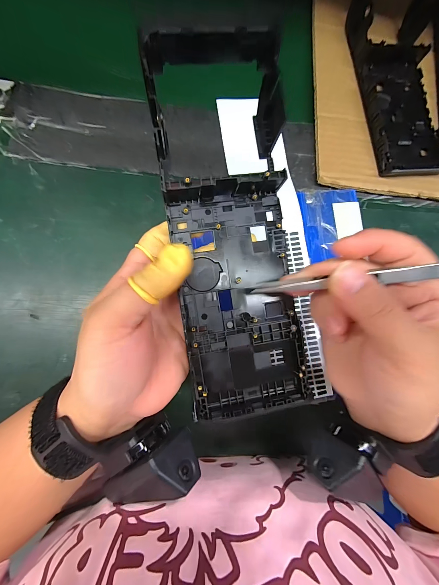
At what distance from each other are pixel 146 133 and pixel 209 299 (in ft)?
0.661

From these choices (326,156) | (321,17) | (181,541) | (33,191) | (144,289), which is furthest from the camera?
(321,17)

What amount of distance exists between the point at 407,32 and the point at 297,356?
404mm

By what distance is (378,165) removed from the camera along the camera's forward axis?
0.881 feet

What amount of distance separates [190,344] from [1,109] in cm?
29.2

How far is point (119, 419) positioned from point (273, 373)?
0.096 m

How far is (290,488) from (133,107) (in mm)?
366

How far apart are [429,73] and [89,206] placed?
43.2cm

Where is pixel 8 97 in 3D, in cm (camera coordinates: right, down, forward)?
(-20.1, -18.6, 24.1)

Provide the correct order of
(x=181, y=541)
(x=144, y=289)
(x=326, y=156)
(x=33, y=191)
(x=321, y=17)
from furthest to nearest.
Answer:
(x=321, y=17), (x=326, y=156), (x=33, y=191), (x=181, y=541), (x=144, y=289)

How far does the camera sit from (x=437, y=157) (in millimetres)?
272

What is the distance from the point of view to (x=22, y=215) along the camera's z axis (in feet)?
0.760

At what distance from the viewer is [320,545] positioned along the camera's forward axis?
15.1cm

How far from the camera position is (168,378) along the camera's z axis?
155mm

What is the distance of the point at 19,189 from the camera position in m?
0.233

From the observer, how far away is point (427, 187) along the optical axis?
276mm

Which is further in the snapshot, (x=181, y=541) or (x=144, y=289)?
(x=181, y=541)

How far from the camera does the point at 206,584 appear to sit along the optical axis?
13.5 centimetres

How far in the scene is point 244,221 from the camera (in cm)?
16.7

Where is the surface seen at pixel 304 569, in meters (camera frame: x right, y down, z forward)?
(0.048, 0.156, 0.142)

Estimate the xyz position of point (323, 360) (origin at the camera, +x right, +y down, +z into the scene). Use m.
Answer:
(0.071, 0.047, 0.172)

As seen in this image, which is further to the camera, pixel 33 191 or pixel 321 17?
pixel 321 17
